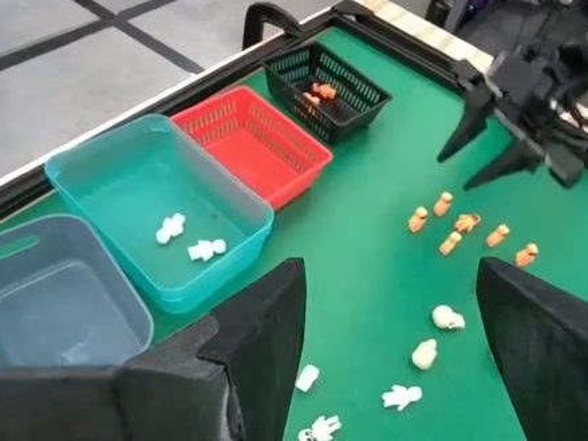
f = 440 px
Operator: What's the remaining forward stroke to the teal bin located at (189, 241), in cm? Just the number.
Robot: 30.7
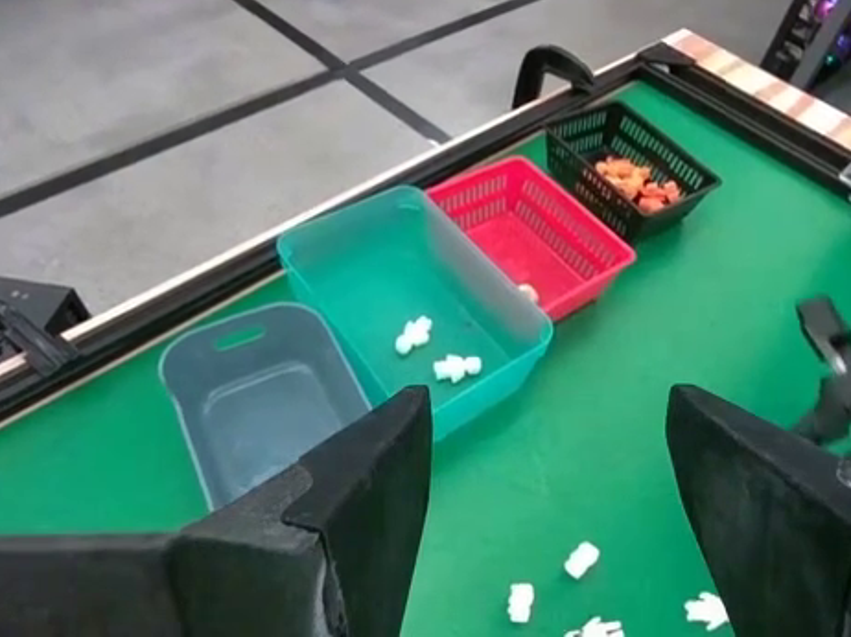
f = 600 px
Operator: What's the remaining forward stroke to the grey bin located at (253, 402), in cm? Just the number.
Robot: 27.4
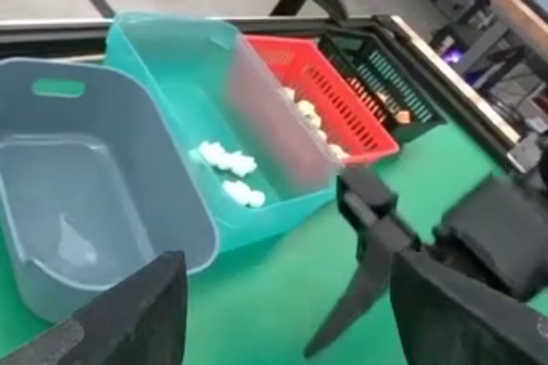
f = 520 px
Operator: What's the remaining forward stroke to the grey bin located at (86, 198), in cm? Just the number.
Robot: 21.5
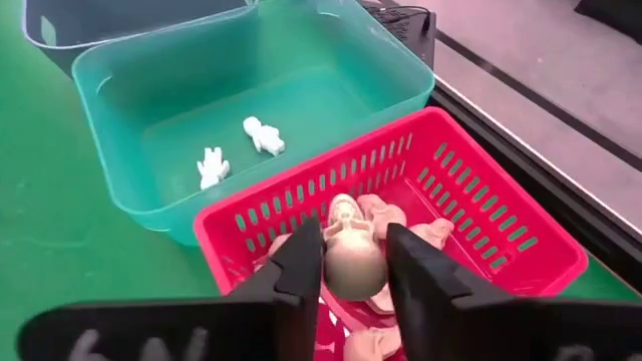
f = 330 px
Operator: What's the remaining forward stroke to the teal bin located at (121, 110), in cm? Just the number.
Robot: 12.7
